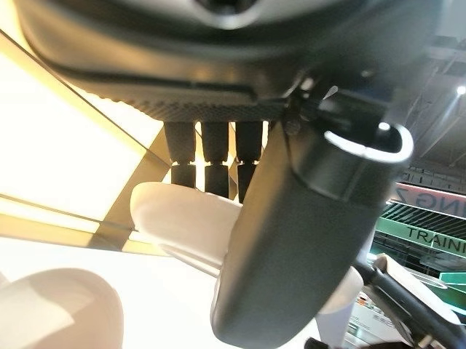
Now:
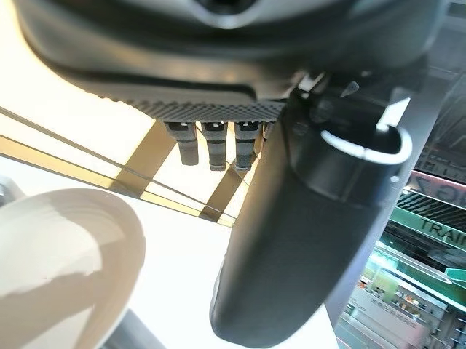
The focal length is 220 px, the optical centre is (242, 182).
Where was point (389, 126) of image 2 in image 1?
on the gripper
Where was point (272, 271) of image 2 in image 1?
on the gripper
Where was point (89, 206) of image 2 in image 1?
[66, 283]
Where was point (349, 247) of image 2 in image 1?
on the gripper
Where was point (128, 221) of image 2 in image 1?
[105, 295]
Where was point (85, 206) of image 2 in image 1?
[61, 284]
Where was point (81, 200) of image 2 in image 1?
[57, 277]
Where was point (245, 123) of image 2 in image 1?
on the gripper
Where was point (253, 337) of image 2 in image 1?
moved
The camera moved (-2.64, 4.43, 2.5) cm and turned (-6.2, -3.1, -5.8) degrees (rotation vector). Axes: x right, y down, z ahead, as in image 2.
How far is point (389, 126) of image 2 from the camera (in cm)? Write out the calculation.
Same point in image 1: it moves with the camera, so can't triangulate
Depth by eye ≈ 6.0 cm
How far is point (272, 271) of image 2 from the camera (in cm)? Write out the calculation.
Same point in image 1: it moves with the camera, so can't triangulate
Depth by eye ≈ 7.3 cm
